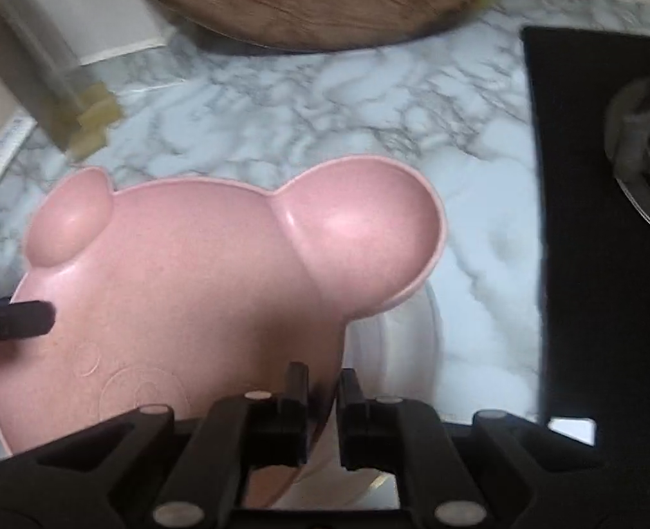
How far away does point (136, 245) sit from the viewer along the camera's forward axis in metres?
0.215

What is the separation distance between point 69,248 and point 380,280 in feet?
0.530

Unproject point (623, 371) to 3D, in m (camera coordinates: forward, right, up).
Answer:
(0.217, 0.160, -0.057)

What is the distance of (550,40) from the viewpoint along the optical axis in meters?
0.375

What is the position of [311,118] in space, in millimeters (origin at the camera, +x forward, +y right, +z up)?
(392, -12, 122)

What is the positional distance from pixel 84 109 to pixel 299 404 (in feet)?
1.599

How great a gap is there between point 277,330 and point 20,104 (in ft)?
1.440

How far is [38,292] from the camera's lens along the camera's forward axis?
214 millimetres

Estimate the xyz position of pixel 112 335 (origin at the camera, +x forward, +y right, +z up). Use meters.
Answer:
(0.206, -0.098, -0.033)

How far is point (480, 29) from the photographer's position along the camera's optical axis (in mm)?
412

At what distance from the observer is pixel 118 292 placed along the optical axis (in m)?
0.213

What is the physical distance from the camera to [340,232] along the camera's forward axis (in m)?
0.177

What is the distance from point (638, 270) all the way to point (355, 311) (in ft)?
0.644

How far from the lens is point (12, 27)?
1.237 ft

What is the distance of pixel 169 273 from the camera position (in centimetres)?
20.7

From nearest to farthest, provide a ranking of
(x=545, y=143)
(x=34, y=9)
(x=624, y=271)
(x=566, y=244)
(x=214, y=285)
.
(x=214, y=285), (x=624, y=271), (x=566, y=244), (x=545, y=143), (x=34, y=9)

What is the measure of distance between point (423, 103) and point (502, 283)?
175 mm

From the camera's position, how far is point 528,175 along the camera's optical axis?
308 mm

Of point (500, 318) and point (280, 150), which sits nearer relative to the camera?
point (500, 318)

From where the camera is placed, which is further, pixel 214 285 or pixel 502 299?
pixel 502 299

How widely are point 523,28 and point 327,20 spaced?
0.619 ft

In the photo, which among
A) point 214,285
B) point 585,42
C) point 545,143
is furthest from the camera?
point 585,42

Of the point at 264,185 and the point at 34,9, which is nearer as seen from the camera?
the point at 264,185
